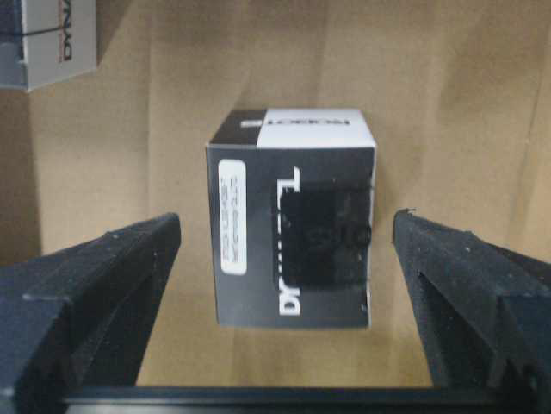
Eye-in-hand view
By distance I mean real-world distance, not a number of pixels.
**Question:** Report the point-to-point distance between the spot at (x=504, y=105) and the spot at (x=192, y=90).
**Answer:** 111 mm

**Question:** Point to a small black box. (Use 'null' if it's out of view.)
**Answer:** (x=293, y=216)

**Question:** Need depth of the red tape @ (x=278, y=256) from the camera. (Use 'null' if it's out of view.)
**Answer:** null

**Question:** What distance separates the spot at (x=288, y=100) from the camera?
**Answer:** 201 mm

